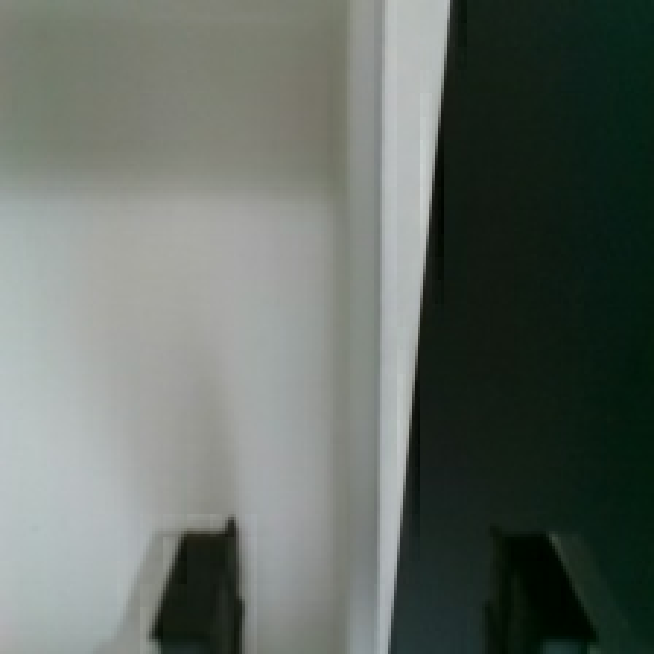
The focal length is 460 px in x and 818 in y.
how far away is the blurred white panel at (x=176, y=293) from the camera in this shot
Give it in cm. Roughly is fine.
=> That's 17 cm.
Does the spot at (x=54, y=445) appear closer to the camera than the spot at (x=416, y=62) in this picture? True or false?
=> false
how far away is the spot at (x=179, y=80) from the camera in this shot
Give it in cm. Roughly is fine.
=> Looks like 16 cm.
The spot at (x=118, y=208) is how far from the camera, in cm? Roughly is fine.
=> 17 cm, roughly.
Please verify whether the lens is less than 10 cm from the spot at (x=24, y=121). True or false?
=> false
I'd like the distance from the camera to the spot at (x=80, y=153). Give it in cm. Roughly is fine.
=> It's roughly 17 cm from the lens.
